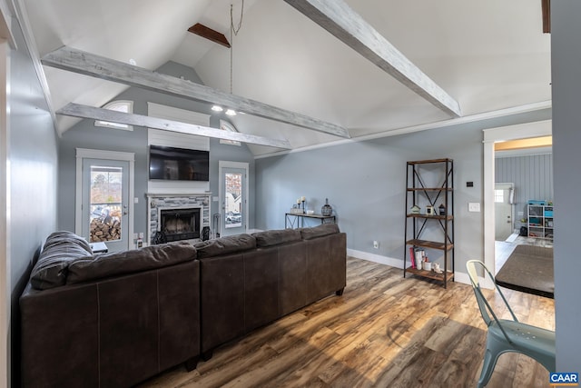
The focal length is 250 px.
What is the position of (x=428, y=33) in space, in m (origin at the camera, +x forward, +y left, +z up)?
(2.91, -1.63, 1.90)

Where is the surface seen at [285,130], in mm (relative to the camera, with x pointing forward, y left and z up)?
(6039, 123, 1565)

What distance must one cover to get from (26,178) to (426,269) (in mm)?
4620

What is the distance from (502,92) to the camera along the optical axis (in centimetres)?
314

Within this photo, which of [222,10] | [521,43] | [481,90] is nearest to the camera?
[521,43]

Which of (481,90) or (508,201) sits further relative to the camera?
(508,201)

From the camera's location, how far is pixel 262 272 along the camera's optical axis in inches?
89.4

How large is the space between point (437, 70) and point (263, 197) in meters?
5.37

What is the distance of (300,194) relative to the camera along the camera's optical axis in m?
6.27

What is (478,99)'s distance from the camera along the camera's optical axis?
3.32 m

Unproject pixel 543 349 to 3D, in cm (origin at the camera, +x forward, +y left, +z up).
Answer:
(135, -139, -85)

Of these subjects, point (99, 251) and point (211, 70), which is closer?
point (99, 251)

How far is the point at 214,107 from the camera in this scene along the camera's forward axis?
322 centimetres

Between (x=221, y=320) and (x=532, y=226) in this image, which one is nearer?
(x=221, y=320)

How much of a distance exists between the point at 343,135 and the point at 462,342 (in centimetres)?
367

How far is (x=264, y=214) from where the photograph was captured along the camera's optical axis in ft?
24.5

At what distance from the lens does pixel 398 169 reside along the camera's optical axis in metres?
4.32

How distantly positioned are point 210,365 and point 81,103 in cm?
431

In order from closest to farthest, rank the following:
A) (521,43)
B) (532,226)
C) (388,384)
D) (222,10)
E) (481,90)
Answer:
1. (388,384)
2. (521,43)
3. (481,90)
4. (222,10)
5. (532,226)

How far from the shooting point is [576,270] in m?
0.61

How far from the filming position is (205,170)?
21.4ft

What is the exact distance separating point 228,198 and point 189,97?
4.53 meters

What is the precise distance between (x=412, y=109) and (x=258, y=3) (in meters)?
2.96
